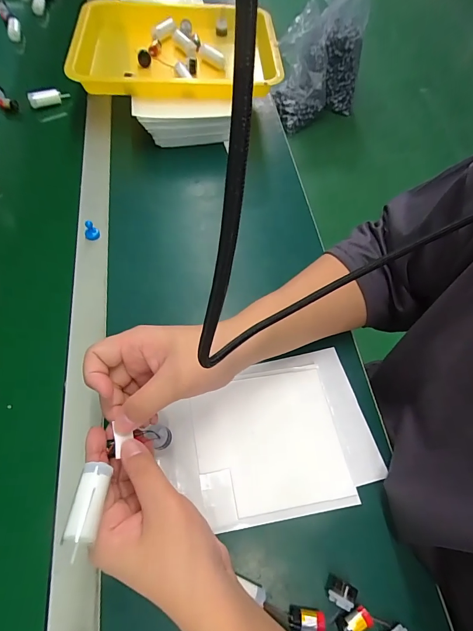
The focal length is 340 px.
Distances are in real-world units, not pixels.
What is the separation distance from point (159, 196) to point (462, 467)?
1.617ft

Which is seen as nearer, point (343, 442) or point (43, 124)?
point (343, 442)

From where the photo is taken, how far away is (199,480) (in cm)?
32.2

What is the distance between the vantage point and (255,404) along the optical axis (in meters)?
0.37

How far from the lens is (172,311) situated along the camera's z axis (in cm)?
45.1

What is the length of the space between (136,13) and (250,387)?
717 mm

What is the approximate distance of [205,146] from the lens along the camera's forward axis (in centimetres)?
60.7

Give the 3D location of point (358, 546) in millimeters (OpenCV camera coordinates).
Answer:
(114, 217, 308)

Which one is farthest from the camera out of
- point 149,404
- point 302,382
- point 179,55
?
point 179,55

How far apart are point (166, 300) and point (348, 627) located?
383mm

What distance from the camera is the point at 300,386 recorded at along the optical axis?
0.39 m

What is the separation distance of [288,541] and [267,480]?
2.19 inches

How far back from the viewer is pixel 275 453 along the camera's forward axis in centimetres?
34.7

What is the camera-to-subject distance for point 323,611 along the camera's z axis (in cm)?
27.5

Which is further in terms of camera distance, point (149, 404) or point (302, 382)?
point (302, 382)

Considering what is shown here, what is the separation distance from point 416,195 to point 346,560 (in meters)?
0.37

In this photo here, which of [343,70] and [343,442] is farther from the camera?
[343,70]

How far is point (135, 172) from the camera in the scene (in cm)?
54.4

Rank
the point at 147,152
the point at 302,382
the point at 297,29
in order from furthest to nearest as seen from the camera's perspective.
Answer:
the point at 297,29 → the point at 147,152 → the point at 302,382

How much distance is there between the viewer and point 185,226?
0.50m

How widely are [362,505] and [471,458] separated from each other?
116mm

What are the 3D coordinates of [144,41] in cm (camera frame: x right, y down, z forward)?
(-18.4, -54.0, 73.2)

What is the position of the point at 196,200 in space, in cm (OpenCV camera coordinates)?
(-6.1, -16.9, 53.2)
